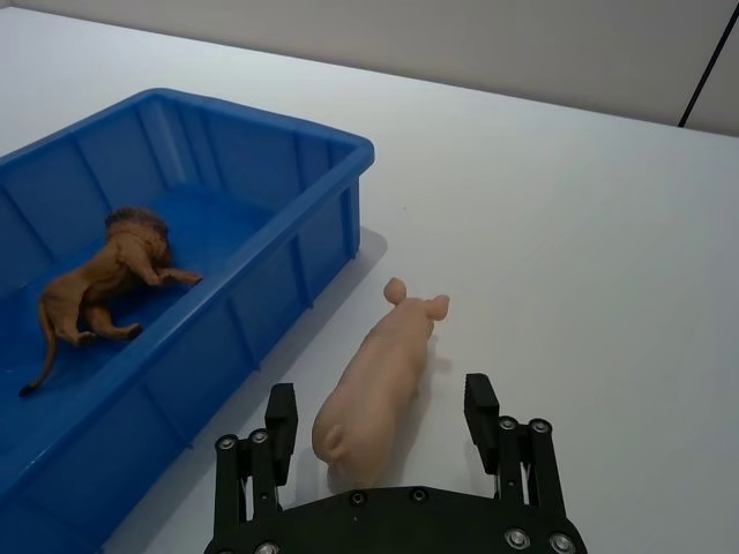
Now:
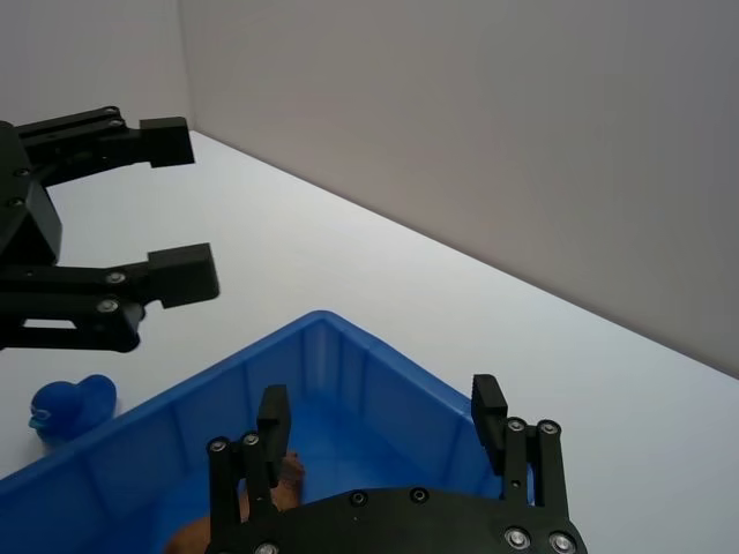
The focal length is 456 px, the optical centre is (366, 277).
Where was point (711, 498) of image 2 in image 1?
[546, 187]
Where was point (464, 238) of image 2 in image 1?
[321, 48]
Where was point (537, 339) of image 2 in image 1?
[397, 114]
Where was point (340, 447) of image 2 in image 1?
[207, 218]
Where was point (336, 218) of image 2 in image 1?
[188, 58]
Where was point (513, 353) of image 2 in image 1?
[374, 127]
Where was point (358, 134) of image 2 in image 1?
out of view
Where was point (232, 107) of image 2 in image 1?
out of view
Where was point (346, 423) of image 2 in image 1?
[212, 200]
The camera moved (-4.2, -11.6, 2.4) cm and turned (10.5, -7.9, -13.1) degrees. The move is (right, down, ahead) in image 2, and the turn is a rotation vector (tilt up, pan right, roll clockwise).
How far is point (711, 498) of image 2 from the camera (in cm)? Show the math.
Same point in image 1: (546, 187)
Lens distortion: small
With the camera's turn undone = (546, 187) rotated by (-10.5, 7.9, 13.1) degrees = (628, 321)
Parallax in y = 321 - 498 = -177 px
Pixels from centre = 321 - 277 = 44 px
Depth = (focal length * move down - pixels from centre * move ahead) / parallax = (456 * (-11.6) - 44 * 2.4) / (-177) = (-5289.6 - 105.6) / (-177) = -5395.2 / (-177) = 30.5 cm
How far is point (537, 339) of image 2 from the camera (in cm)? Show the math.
Same point in image 1: (397, 114)
Lens distortion: small
With the camera's turn undone = (397, 114) rotated by (-10.5, 7.9, 13.1) degrees = (484, 218)
Parallax in y = 218 - 339 = -121 px
Pixels from centre = 218 - 277 = -59 px
Depth = (focal length * move down - pixels from centre * move ahead) / parallax = (456 * (-11.6) - (-59) * 2.4) / (-121) = (-5289.6 - (-141.6)) / (-121) = -5148 / (-121) = 42.5 cm
